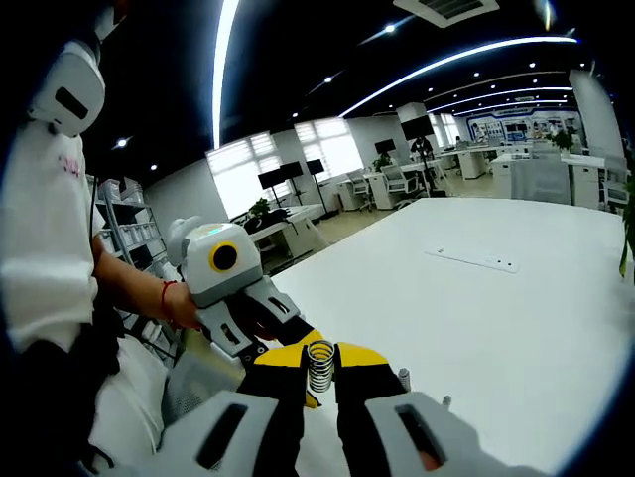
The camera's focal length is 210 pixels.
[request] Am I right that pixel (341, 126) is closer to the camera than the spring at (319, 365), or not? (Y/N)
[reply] N
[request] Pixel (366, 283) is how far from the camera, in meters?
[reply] 0.572 m
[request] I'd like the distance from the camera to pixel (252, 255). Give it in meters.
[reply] 0.191 m
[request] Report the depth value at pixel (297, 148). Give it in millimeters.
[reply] 4806 mm
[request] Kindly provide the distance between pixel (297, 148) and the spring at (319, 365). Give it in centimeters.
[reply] 536.5 cm
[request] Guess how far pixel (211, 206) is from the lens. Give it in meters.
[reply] 4.147 m
